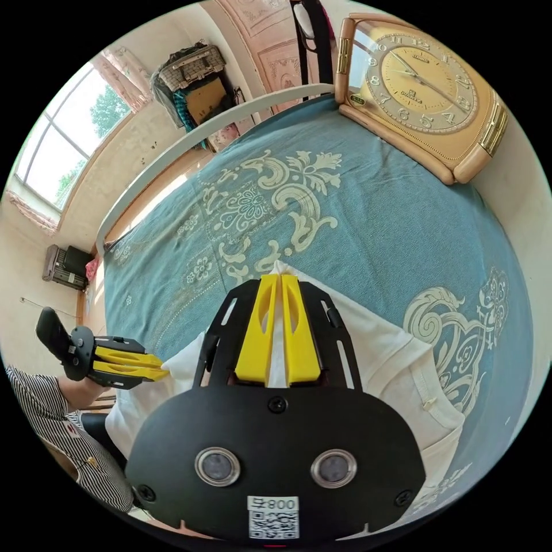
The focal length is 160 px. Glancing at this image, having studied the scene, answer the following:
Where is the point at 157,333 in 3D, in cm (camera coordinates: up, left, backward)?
(-9.3, 21.7, -23.7)

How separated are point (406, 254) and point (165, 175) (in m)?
2.450

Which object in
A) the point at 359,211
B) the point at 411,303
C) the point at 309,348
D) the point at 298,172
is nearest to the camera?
the point at 309,348

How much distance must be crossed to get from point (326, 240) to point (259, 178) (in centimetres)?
17.7

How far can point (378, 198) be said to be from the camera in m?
0.193

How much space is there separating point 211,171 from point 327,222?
0.955 feet

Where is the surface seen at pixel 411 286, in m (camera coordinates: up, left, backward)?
(-0.006, -0.161, -0.156)

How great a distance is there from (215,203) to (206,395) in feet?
1.011

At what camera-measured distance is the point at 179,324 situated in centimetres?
22.8

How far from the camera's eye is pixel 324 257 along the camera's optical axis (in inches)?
7.70

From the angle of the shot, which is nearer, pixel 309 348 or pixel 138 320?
pixel 309 348

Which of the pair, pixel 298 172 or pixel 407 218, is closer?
pixel 407 218

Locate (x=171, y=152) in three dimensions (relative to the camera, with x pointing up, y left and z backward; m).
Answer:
(0.293, 0.241, -0.249)

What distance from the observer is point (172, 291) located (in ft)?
0.815

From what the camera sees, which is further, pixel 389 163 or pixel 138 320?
pixel 138 320

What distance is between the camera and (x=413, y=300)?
0.497 feet

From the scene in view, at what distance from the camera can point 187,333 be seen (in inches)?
8.63

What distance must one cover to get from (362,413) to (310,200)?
0.247 meters

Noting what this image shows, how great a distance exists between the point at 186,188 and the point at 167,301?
0.861 ft

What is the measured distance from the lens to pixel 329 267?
0.191 metres

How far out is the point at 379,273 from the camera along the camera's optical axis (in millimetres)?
171

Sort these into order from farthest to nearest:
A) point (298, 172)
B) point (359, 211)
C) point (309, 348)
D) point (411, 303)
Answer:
point (298, 172) → point (359, 211) → point (411, 303) → point (309, 348)

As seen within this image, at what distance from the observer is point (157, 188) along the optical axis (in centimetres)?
146.8
